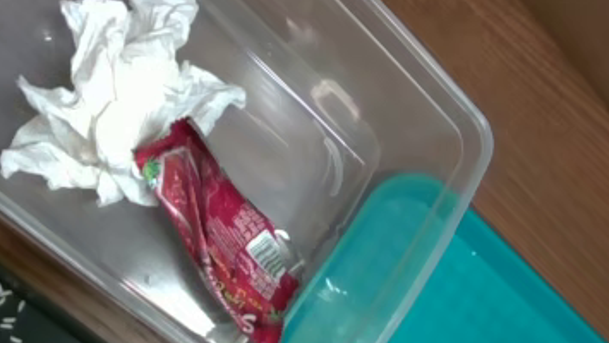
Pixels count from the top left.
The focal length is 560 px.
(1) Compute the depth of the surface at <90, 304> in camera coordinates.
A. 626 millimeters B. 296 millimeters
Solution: B.
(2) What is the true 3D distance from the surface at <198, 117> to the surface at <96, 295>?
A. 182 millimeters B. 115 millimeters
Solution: B.
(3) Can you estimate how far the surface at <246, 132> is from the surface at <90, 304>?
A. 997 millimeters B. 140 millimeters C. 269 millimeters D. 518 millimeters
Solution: B.
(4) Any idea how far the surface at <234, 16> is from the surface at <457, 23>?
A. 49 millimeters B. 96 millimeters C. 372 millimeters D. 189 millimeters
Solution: D.
